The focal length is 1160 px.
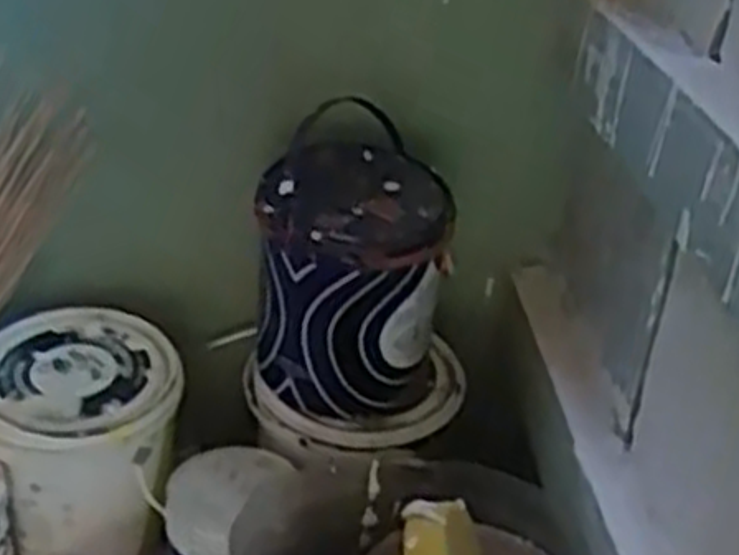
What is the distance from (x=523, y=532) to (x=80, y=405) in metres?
0.361

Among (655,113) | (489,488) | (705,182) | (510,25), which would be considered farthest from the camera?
(510,25)

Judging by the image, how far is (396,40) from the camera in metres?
1.125

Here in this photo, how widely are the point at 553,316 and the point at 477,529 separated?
25.0cm

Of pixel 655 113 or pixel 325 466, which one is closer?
pixel 655 113

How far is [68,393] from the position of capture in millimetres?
938

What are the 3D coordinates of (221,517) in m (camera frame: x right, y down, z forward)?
(-0.113, 0.184, 0.897)

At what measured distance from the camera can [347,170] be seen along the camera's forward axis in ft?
3.019

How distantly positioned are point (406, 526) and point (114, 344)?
31.5 cm

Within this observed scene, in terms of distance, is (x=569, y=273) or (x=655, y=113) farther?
(x=569, y=273)

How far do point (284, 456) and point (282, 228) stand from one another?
0.200 m

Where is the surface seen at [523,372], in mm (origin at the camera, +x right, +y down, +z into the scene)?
(128, 78, 976)

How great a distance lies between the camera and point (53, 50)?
917mm

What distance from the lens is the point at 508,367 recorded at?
3.292 ft

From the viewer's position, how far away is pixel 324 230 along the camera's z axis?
33.10 inches

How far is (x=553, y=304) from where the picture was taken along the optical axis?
1.035 m

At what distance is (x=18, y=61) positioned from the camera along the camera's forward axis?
919 mm

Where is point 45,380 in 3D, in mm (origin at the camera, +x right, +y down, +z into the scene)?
(-265, 84, 946)

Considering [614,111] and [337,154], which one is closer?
[614,111]

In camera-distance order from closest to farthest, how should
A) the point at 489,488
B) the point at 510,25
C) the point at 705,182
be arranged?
the point at 705,182 → the point at 489,488 → the point at 510,25

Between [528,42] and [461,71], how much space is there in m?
0.114

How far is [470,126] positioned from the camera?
108.8 centimetres

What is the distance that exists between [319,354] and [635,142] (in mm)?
308
